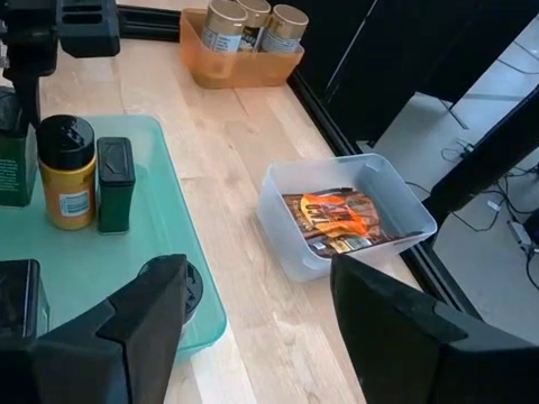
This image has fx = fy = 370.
Out of the black lid at pixel (66, 134) and the tray at pixel (91, 262), the TCP is closer to the black lid.
